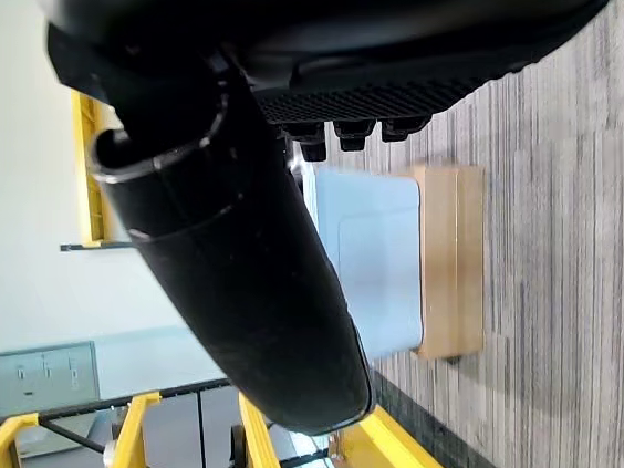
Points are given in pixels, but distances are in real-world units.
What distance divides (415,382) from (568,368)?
1.890ft

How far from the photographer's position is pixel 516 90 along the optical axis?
749 millimetres

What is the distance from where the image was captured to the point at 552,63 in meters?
0.668

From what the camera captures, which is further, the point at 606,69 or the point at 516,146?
the point at 516,146

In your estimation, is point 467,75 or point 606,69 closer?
point 467,75

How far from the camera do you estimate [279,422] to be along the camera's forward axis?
0.082 m

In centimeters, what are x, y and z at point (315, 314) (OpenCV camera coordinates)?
(0.1, 1.7, 6.9)

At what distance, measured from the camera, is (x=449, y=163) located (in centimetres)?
95.6

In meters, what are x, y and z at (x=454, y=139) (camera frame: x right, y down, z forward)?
(0.401, -0.266, 0.938)

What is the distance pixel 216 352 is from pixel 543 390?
0.893 m

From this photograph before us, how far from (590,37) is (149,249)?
84.2 centimetres

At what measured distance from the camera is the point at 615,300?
1.913 ft

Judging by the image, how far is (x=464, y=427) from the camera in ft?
3.112

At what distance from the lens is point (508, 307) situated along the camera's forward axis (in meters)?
0.792

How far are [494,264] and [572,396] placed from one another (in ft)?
1.017

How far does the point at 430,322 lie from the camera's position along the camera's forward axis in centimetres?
82.4

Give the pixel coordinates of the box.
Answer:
(376, 262)

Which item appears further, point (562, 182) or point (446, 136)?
point (446, 136)
